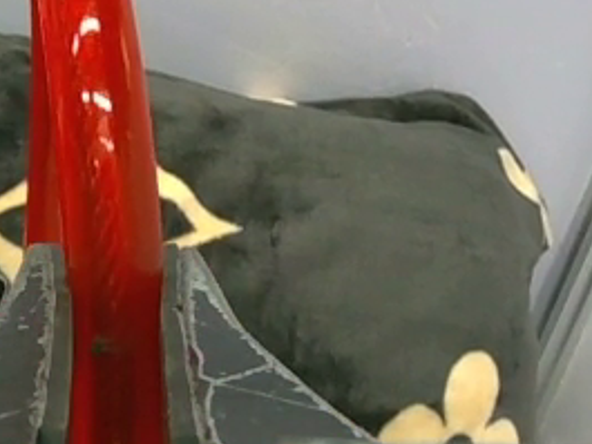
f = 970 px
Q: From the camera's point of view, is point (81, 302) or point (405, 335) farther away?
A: Point (405, 335).
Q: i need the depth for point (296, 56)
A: 26.8 inches.
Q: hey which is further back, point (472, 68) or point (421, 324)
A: Point (472, 68).
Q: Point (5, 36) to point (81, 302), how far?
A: 19.0 inches.
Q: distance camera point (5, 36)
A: 21.9 inches.
